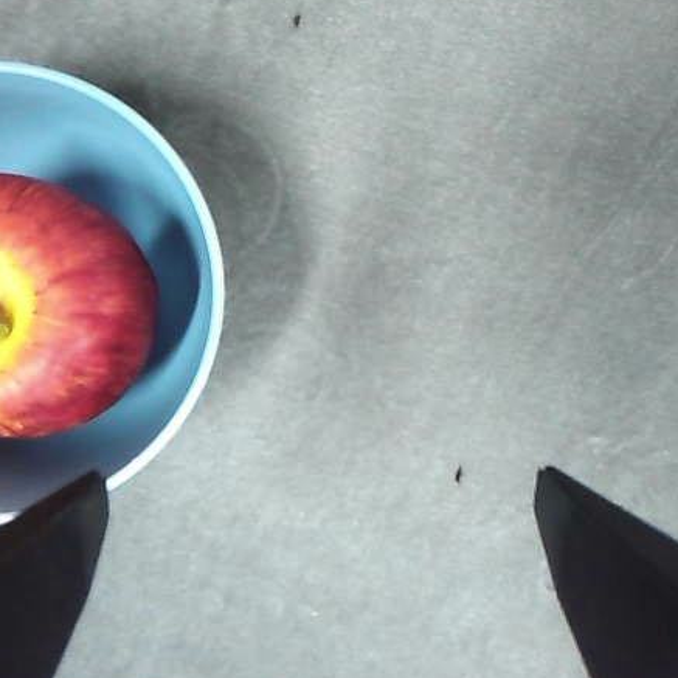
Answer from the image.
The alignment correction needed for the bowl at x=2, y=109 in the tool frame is 95 millimetres left and 56 millimetres up.
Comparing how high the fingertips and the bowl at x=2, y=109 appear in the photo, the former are lower.
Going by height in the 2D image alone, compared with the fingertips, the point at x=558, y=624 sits lower.
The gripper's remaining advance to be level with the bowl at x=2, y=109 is 112 millimetres.
